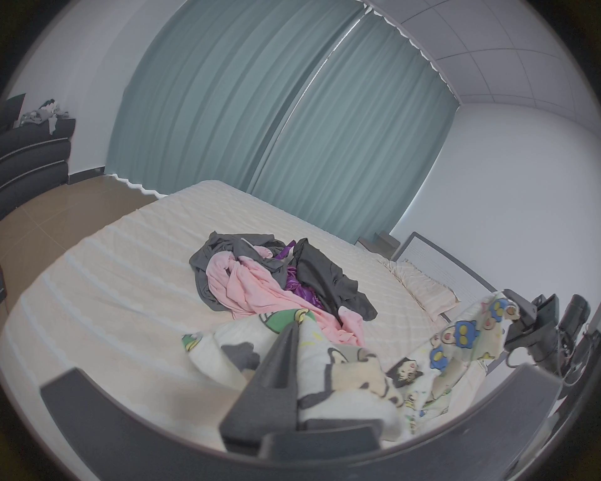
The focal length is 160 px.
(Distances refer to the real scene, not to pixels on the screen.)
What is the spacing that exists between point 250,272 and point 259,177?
3.946ft

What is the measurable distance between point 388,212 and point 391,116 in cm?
108.1

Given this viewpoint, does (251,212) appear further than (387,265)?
No

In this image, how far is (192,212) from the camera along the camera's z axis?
0.545 metres

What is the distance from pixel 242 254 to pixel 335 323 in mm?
276

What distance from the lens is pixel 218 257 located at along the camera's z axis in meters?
0.320

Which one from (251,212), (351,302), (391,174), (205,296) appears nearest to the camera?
(205,296)

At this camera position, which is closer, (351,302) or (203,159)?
(351,302)

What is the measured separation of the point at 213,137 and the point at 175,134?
1.222ft

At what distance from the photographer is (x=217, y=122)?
1.070m

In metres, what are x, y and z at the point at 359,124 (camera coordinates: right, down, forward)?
(0.559, -1.090, 1.261)

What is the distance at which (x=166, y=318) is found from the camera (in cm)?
21.6

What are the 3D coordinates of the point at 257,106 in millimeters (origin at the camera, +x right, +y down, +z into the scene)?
(-348, -1095, 1065)

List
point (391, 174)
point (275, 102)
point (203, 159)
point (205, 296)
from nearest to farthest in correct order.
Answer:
point (205, 296)
point (275, 102)
point (203, 159)
point (391, 174)

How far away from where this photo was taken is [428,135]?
137.3cm

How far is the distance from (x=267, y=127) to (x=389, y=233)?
183.3 cm

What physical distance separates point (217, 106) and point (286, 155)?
0.733 m

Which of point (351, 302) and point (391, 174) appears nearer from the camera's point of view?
point (351, 302)

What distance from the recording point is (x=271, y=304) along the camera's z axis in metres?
0.296

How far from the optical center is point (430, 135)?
1379mm

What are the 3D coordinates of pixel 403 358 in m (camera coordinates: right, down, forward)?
(0.340, 0.383, 0.397)

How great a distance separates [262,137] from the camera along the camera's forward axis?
3.904 ft

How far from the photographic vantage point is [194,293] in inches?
11.52
